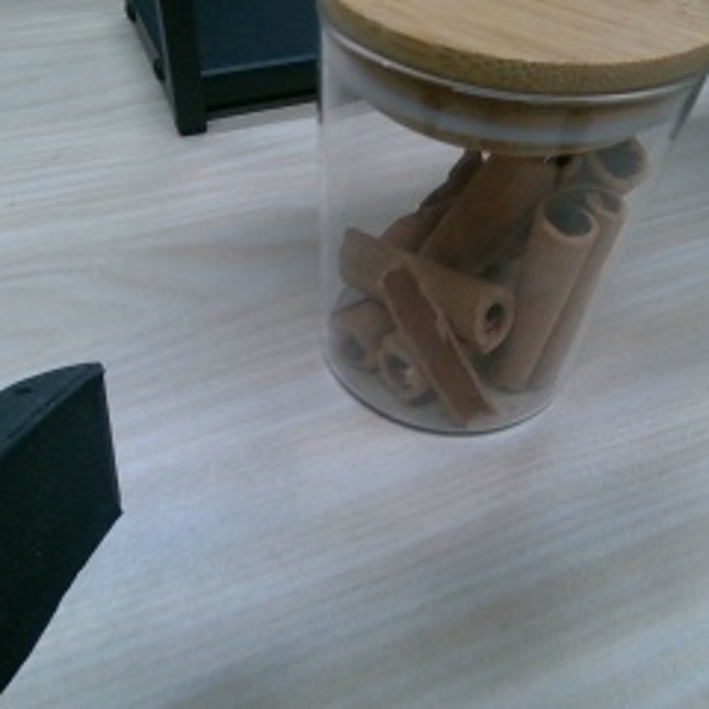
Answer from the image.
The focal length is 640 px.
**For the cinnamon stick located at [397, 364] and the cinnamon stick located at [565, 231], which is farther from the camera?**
I think the cinnamon stick located at [397, 364].

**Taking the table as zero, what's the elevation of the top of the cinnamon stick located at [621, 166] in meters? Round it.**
Its top is 0.08m up.

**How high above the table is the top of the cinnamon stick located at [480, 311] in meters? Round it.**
Its top is 0.05m up.

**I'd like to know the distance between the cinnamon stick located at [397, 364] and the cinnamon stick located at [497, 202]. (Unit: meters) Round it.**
Estimated: 0.05m.

